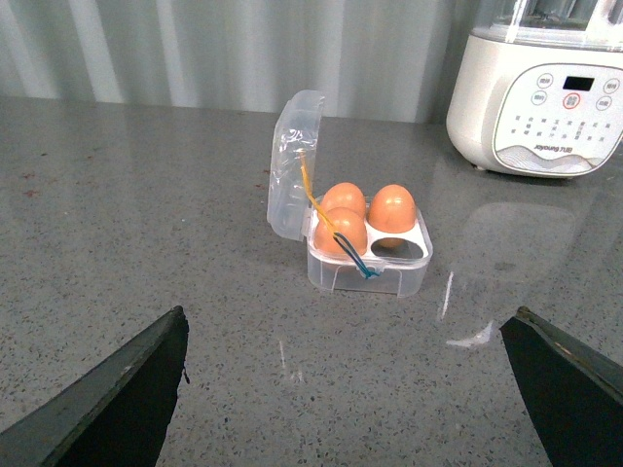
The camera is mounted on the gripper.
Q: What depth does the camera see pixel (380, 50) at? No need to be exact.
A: Depth: 27 in.
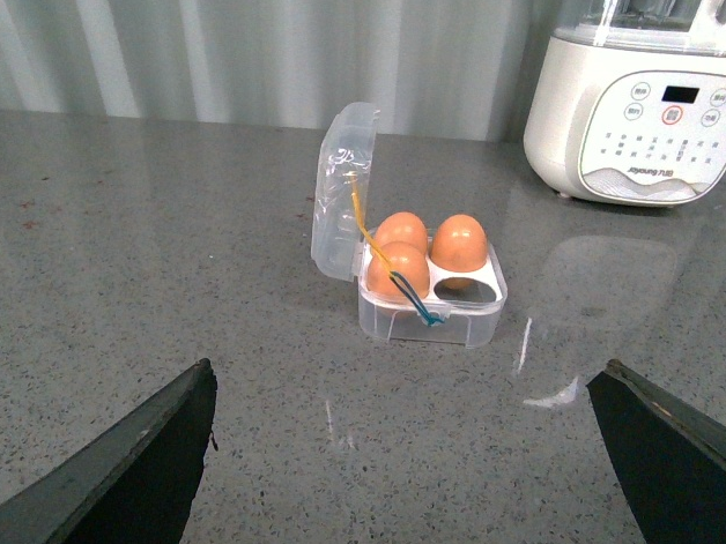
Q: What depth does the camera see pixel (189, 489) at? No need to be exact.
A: Depth: 3 in.
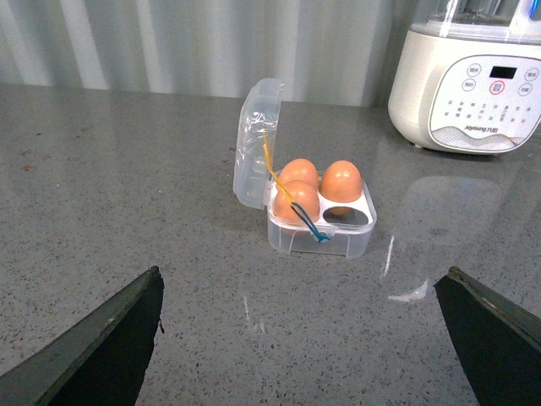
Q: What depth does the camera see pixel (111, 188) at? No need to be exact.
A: Depth: 16 in.
